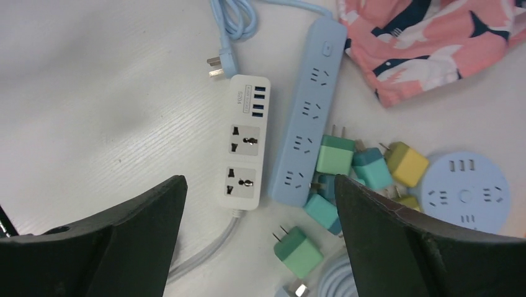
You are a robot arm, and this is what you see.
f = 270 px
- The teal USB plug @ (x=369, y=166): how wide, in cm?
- 3.4 centimeters.
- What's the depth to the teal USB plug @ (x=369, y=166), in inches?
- 11.9 inches.
